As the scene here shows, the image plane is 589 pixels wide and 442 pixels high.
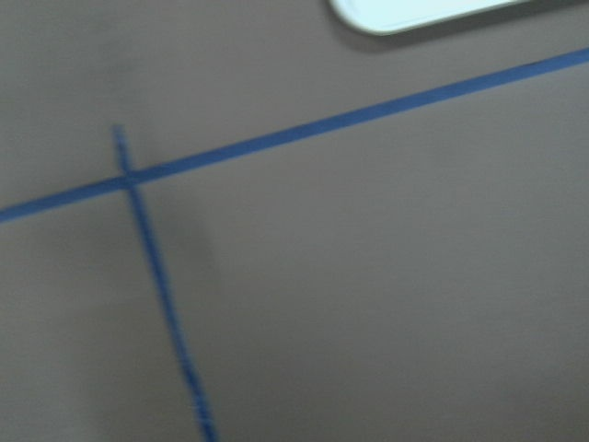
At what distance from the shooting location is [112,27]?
0.993ft

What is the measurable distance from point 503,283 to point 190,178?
23.6 cm

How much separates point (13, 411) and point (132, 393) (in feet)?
0.29

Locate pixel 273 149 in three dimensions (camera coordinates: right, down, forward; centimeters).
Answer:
(-1.5, -5.2, 30.4)

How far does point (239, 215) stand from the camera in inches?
11.99

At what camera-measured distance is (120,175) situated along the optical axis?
304mm

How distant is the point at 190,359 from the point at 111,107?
18.8 centimetres

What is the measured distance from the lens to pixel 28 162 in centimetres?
30.4

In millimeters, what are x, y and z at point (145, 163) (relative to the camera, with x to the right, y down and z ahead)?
(-106, -42, 303)

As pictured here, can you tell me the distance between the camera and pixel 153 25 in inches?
11.92

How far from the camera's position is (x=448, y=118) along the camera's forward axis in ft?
1.00

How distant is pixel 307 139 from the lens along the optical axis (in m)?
0.30

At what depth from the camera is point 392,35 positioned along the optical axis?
0.30m

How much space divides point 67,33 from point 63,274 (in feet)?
0.56

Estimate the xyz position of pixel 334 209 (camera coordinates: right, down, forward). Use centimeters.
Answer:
(2.8, -1.0, 30.5)

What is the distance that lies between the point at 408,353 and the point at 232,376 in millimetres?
127

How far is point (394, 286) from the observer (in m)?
0.31

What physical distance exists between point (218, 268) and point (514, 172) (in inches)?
8.73
